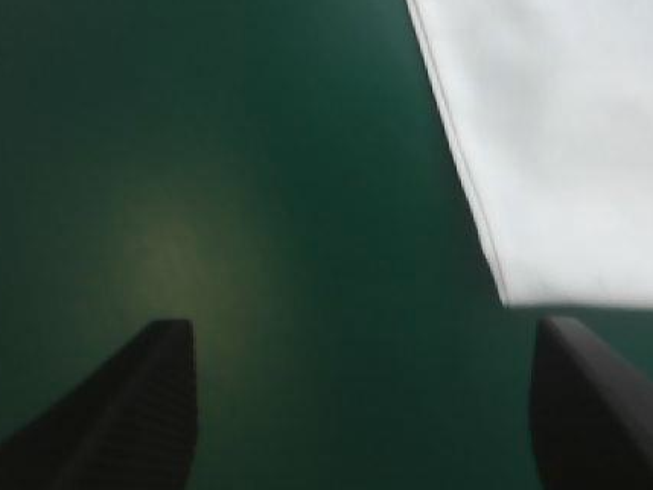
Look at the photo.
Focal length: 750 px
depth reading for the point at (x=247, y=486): 27.8cm
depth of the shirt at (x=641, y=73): 22.3cm
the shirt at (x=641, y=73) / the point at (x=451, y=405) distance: 12.5cm
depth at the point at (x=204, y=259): 26.3cm
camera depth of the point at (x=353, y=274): 25.6cm
